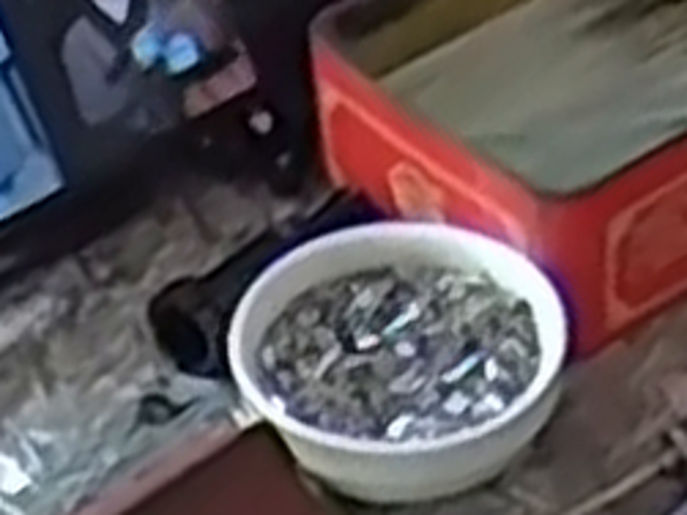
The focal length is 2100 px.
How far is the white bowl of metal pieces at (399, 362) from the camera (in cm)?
47.1
